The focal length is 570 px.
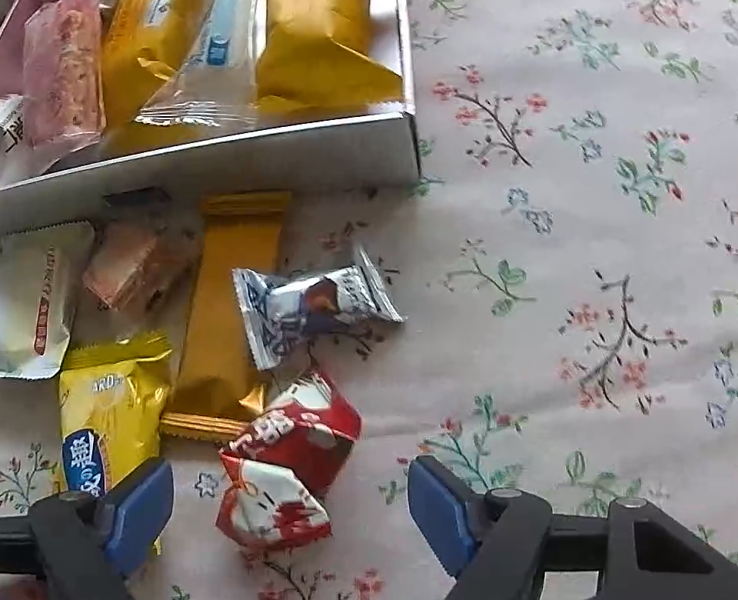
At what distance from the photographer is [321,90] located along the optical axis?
0.757 ft

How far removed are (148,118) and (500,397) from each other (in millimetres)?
182

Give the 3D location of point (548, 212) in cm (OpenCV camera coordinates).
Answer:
(7.6, -3.7, 23.2)

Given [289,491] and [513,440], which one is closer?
[289,491]

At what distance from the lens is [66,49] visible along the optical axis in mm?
230

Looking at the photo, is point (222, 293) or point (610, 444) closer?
point (610, 444)

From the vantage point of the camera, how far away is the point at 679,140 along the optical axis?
0.780ft

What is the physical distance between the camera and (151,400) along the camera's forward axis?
208 mm

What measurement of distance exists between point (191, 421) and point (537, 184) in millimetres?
174

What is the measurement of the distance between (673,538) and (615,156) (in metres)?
0.20

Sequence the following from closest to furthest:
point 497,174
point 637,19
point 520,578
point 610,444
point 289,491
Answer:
point 520,578, point 289,491, point 610,444, point 497,174, point 637,19

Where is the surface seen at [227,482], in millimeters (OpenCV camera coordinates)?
(-53, 70, 207)

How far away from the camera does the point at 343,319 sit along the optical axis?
21.0 centimetres

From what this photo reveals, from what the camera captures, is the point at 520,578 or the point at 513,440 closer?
the point at 520,578

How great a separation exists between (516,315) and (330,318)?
0.07m

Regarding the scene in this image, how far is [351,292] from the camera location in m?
0.21

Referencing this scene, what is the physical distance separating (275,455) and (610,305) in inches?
5.51

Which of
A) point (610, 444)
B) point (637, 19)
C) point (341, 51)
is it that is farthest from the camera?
point (637, 19)

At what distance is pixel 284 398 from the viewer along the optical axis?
19.3cm

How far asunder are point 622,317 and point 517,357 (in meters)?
0.05

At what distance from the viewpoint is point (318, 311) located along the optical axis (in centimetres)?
20.7

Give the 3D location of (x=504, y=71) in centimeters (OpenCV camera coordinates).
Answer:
(6.9, -11.2, 26.2)

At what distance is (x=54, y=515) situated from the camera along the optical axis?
0.252 ft
